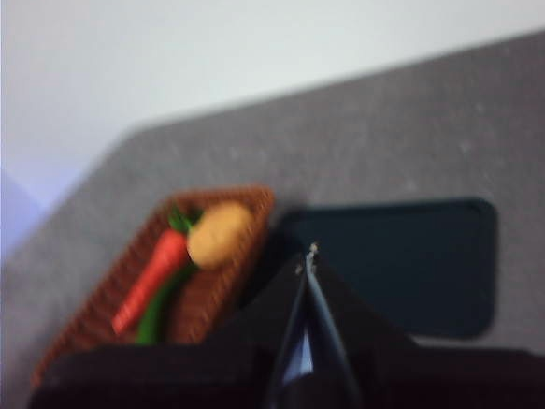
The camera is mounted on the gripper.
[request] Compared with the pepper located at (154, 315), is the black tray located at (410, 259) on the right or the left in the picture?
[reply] Right
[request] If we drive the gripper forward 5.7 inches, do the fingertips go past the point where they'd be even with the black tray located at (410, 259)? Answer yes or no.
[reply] No
